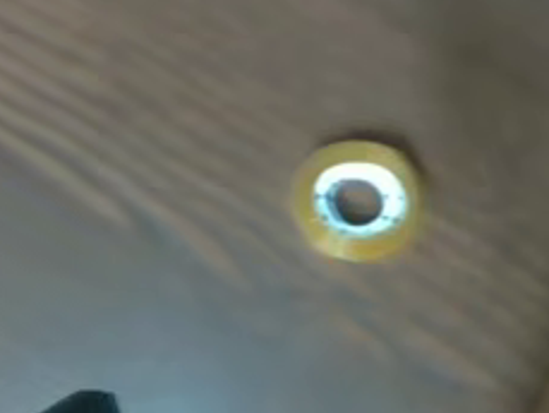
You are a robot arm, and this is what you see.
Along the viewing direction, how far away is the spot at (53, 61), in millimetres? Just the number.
379
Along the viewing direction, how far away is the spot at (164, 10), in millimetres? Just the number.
379
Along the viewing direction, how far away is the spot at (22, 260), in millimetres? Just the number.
369
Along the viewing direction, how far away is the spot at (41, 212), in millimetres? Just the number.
371
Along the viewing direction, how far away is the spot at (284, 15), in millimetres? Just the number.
376
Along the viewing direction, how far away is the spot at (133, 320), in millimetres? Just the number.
363
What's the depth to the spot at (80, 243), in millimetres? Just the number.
369
